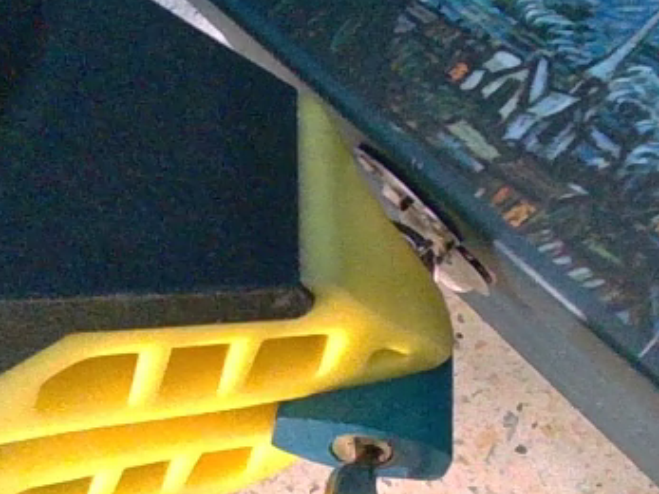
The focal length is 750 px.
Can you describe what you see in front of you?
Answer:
A yellow ribbed gripper finger reaches across the left side of my view, next to a large dark surface, with a teal piece by its tip. At the upper right is an item with a blue, painting-like picture and a grey edge, and a shiny metal piece sits along that edge. Below is a pale, speckled surface.
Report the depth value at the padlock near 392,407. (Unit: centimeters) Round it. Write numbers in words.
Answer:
ten centimetres
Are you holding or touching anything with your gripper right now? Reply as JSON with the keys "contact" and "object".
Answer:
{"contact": "appears so", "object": "a teal block-like item with a metal-lined opening, against the ribbed finger"}
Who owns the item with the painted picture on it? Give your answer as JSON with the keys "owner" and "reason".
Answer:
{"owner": null, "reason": "I can't tell who owns it from a photo"}
